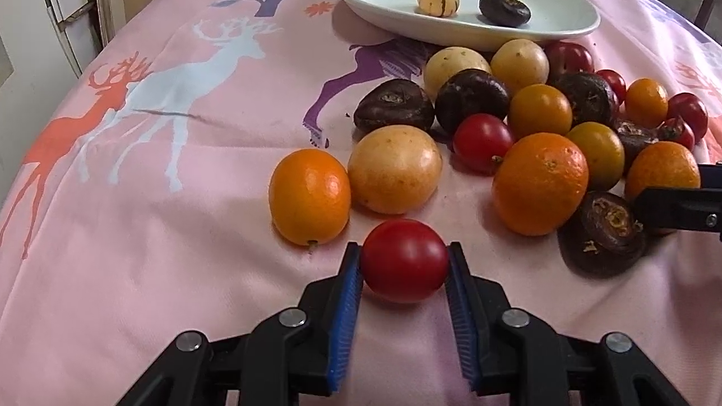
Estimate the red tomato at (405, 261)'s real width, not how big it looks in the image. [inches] Close to 1.2 in.
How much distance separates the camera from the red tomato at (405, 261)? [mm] Approximately 107 mm.
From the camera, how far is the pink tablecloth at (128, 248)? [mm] Roughly 128 mm from the viewpoint.
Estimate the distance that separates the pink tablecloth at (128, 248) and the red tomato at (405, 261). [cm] About 14.0 cm, straight-line.
